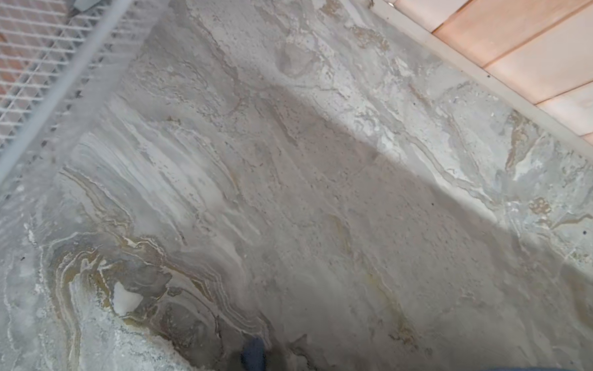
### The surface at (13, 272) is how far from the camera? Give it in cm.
20.6 centimetres

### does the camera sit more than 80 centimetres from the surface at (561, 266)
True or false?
false

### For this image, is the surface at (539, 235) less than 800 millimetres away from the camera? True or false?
true

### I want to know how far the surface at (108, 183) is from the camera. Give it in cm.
23.1 centimetres

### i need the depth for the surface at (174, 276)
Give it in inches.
9.4 inches

